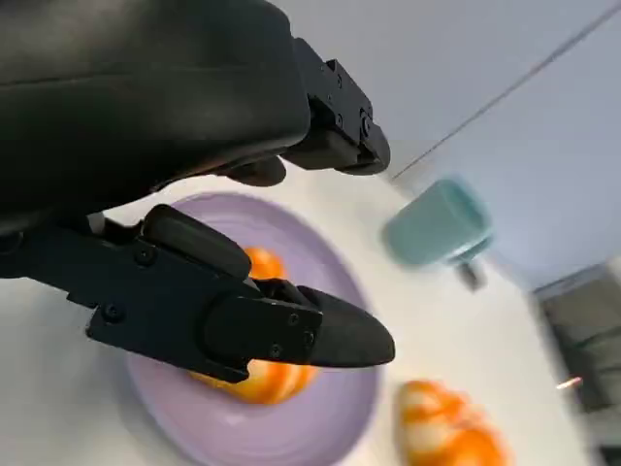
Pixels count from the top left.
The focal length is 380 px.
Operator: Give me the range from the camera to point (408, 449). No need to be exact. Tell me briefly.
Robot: The camera is 11 inches from point (408, 449).
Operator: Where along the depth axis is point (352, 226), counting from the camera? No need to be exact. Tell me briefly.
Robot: Point (352, 226) sits about 17 inches away.
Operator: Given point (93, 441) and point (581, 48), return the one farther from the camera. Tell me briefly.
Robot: It's point (581, 48).
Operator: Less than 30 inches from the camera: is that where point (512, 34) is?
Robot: Yes.
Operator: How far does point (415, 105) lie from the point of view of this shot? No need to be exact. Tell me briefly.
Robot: 18 inches.
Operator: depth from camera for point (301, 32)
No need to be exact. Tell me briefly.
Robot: Looks like 16 inches.
